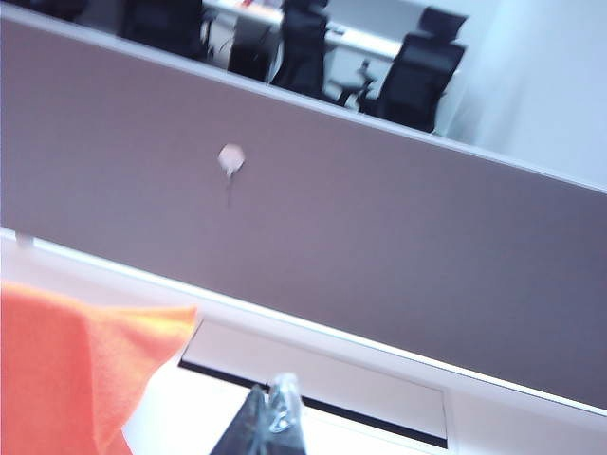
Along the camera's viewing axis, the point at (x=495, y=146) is 101.6 in out.
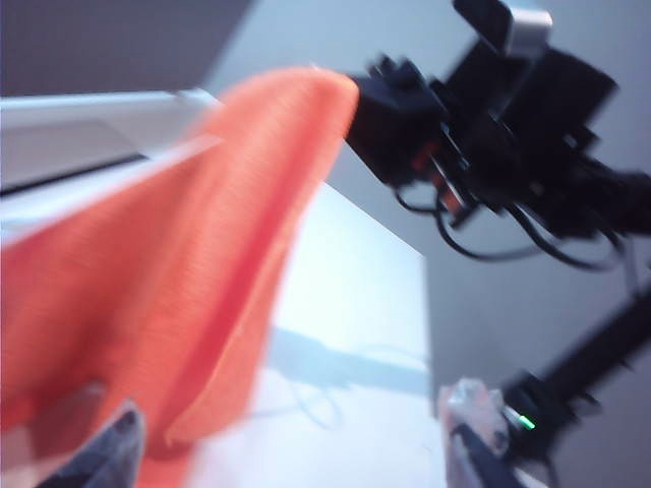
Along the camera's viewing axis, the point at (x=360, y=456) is 19.5 in out.
